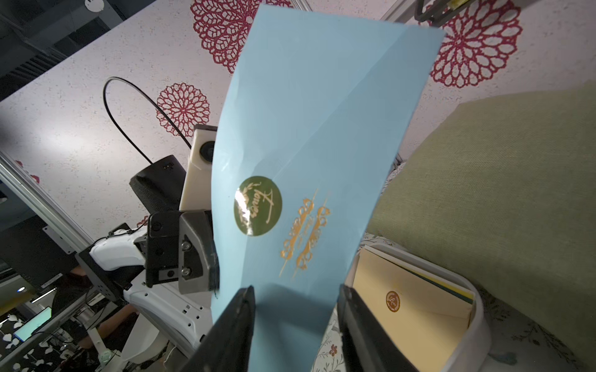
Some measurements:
I'm trying to figure out if the cream envelope located at <410, 309> or the dark green round seal located at <258, 206> is closer to the camera. Which? dark green round seal
Compute the depth of pixel <187, 245> in camera coordinates. Give it in centimetres. Number only. 18.0
I'm trying to figure out how much farther back pixel <180, 35> is than pixel <291, 165>. Any idea? Give it in centimetres. Number only. 59.0
